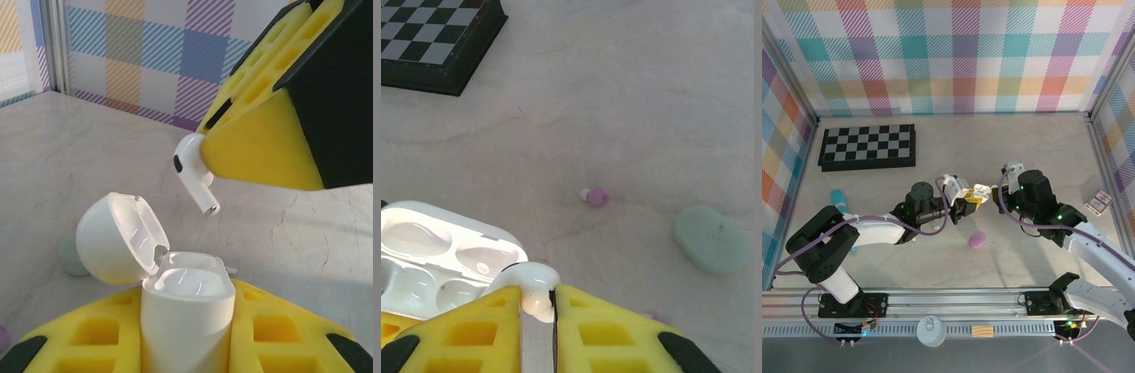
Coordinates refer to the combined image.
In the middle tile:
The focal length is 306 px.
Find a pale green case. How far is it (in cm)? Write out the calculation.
Location: (711, 239)
Endpoints: (690, 259), (729, 220)
Size in the image = sqrt((729 - 690)^2 + (259 - 220)^2) = 55 px
True size ≈ 4.5 cm
Depth = focal length * true size / size in the image = 306 * 4.5 / 55 = 25.0 cm
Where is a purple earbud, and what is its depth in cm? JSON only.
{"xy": [598, 196], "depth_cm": 30.0}
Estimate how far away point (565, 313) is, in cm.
7.2
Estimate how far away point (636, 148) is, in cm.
32.9
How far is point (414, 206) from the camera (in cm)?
10.9
